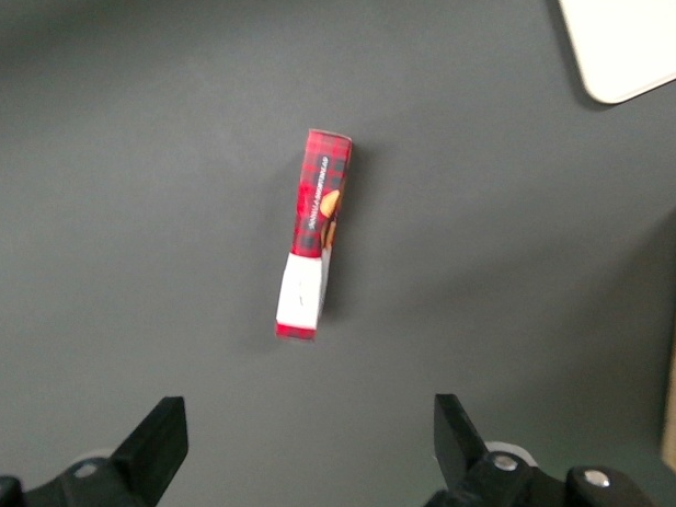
What is the true 3D distance from the red cookie box at x=313, y=233 to the point at x=150, y=104, in inches? 10.1 inches
Distance of the red cookie box at x=313, y=233 from camera < 10 inches? no
Estimate the true distance between the point at x=33, y=319 and the point at x=254, y=245. Use inches. 12.1 inches
Camera distance of the point at x=355, y=117, in inches? 19.0 inches
distance camera the point at x=33, y=319
Use inches. 21.3 inches
Which one is more distant from the lens: the point at x=150, y=104 or the point at x=285, y=406? the point at x=285, y=406
Need depth of the point at x=254, y=245 from the camera. Use inches. 20.3 inches
Tell me if the point at x=448, y=251 is nearer to the camera than 10 inches. no
